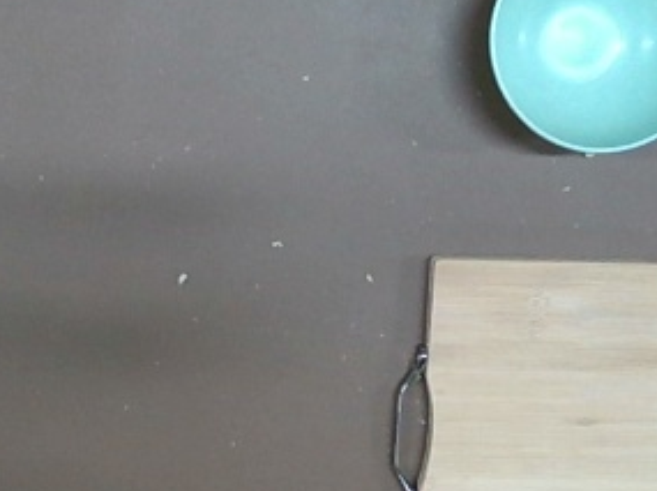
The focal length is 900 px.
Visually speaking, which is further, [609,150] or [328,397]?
[328,397]

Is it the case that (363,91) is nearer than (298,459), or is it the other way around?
(363,91)

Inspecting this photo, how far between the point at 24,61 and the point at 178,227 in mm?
146

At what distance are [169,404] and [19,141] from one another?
7.93 inches

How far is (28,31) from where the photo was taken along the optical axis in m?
0.553

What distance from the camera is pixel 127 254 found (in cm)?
58.2

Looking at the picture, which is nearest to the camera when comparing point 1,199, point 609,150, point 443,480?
point 609,150

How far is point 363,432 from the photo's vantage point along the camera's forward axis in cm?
61.1

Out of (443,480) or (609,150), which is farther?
(443,480)

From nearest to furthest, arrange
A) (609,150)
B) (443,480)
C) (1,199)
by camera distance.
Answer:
(609,150), (1,199), (443,480)

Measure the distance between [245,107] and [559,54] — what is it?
19.8 centimetres

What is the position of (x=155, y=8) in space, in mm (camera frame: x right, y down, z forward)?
(-110, -150, 556)

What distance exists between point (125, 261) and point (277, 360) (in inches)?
4.77

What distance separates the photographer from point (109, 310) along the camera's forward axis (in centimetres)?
58.7

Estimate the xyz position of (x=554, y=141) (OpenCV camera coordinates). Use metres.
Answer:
(0.130, -0.061, 0.531)

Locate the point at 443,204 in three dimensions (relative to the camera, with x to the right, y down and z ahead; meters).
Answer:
(0.074, -0.027, 0.588)

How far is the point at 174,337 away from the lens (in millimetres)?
593

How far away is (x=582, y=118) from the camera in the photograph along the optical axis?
55.5 cm

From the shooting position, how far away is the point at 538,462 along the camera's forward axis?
0.609m

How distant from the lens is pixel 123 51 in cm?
55.9

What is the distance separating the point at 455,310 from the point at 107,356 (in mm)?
233

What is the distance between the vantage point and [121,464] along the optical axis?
606 millimetres
